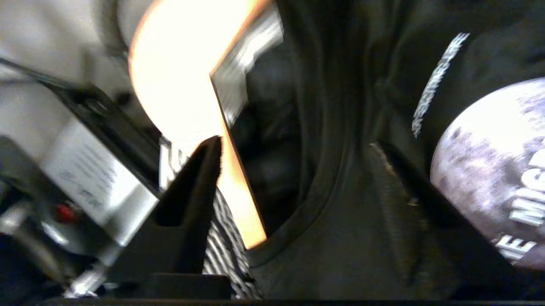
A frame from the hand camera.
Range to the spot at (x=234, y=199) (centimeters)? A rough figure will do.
Approx. 19 cm.

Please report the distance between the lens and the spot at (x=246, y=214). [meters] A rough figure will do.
Approx. 0.20 m.

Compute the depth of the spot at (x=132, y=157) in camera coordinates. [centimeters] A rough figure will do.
Approx. 37 cm.

